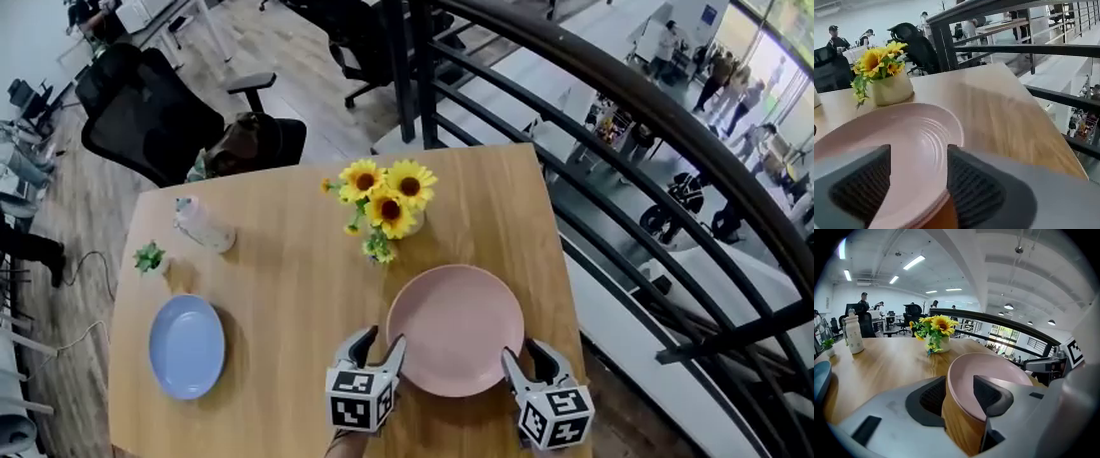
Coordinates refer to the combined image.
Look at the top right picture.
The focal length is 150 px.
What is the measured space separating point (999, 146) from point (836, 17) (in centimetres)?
593.0

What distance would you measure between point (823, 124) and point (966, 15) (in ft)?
2.475

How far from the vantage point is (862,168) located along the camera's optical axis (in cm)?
6.9

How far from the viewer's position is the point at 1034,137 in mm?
220

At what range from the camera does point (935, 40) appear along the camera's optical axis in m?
0.985

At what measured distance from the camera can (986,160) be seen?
9.4 cm

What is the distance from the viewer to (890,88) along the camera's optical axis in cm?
36.9

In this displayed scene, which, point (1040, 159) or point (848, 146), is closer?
point (1040, 159)

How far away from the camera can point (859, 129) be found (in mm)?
261

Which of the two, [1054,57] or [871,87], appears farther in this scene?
[1054,57]

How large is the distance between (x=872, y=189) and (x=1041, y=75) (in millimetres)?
2305

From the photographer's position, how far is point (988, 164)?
0.295 ft

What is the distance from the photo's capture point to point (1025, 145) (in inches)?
8.37

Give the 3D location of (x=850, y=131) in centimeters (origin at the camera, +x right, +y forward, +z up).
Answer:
(-20.1, 25.2, -4.4)

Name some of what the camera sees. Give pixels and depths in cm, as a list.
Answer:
- plate (892, 134): 25.7 cm

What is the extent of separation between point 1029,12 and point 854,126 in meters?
2.054

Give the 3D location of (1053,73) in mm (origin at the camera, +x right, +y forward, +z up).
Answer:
(1344, 1944, 485)

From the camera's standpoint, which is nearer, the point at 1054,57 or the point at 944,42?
the point at 944,42
